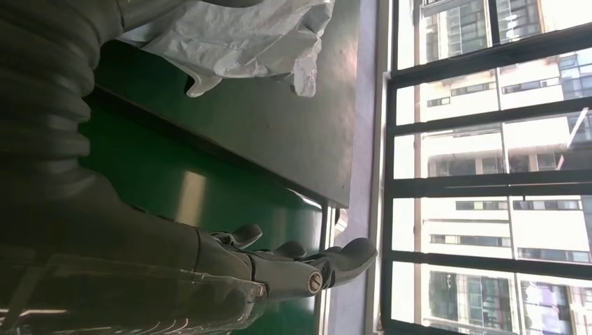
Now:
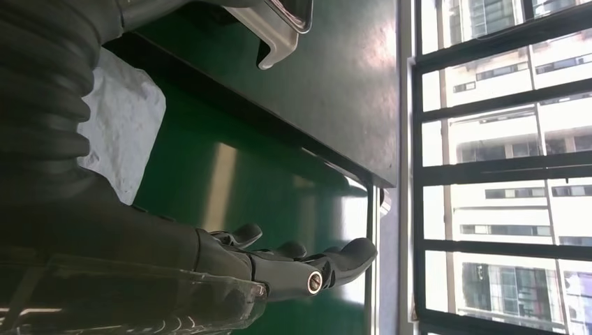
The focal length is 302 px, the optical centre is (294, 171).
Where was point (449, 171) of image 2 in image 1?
[419, 184]
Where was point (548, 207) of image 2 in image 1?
[509, 222]
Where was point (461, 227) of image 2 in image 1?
[432, 236]
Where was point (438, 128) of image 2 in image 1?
[410, 141]
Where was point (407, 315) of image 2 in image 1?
[372, 325]
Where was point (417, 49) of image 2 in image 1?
[393, 64]
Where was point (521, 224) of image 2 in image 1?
[488, 235]
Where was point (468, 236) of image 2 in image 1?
[437, 246]
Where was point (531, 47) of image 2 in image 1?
[498, 70]
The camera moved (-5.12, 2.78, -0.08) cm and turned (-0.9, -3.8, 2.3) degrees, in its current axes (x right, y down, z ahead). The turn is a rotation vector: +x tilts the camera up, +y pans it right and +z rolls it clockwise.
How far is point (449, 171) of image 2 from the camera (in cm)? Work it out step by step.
Same point in image 1: (419, 184)
Lens distortion: small
Without the rotation = (419, 184) rotated by (0.9, 3.8, -2.3) degrees = (443, 174)
Shift in x = 443 - 449 = -6 px, too small to triangulate
Estimated depth: about 241.5 cm
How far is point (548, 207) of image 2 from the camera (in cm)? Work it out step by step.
Same point in image 1: (509, 222)
Lens distortion: small
Without the rotation = (509, 222) rotated by (0.9, 3.8, -2.3) degrees = (542, 210)
Shift in x = 542 - 548 = -6 px, too small to triangulate
Estimated depth: about 211.0 cm
